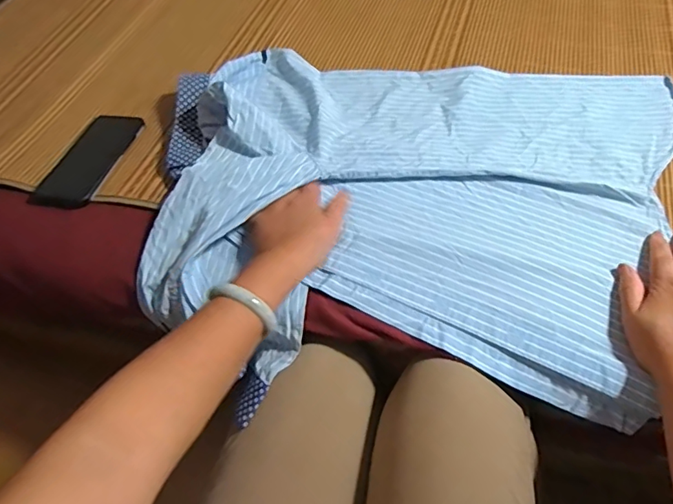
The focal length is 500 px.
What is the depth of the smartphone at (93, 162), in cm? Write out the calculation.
Edges: (128, 117), (51, 207)
Actual span across the view ≈ 16.2 cm
Span in pixels = √((128 − 51)² + (207 − 117)²) = 118 px
Distance from the camera = focal length × actual span / span in pixels = 500 × 16.2 / 118 = 68.6 cm
